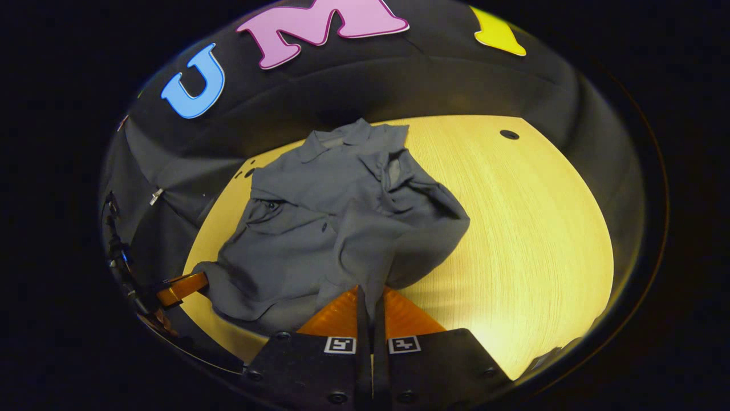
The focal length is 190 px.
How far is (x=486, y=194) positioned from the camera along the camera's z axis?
0.839 feet

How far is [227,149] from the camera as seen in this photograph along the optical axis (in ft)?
1.918

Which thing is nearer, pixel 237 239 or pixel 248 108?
pixel 237 239

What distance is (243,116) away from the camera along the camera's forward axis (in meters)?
0.423

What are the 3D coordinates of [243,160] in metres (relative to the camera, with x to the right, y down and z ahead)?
(-0.579, -0.265, 0.691)

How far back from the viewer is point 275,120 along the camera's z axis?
1.559 feet

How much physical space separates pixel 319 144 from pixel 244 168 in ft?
1.359

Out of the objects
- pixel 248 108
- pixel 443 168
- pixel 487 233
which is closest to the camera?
pixel 487 233

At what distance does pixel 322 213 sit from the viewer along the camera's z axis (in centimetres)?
31.1

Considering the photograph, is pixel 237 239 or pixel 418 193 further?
pixel 237 239

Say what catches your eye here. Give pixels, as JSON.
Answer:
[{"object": "yellow wooden table", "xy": [525, 228]}, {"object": "dark grey collared shirt", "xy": [336, 222]}]

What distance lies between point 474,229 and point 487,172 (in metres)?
0.145

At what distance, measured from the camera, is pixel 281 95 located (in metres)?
0.374

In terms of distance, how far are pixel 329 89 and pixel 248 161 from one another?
54.4 cm

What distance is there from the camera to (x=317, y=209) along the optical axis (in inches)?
12.55

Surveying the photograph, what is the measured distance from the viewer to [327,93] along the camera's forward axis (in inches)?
15.50

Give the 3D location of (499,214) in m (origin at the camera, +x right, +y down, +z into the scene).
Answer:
(0.204, 0.008, 0.226)

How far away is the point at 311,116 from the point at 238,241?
451 mm
